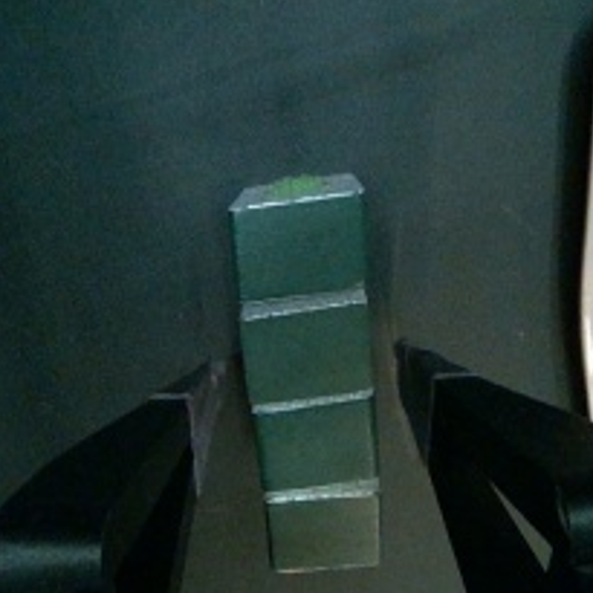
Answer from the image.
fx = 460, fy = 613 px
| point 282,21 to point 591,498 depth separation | 72 mm. |
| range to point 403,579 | 187 mm. |
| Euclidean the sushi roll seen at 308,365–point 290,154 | 54 mm. |
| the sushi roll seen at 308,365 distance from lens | 137 mm. |
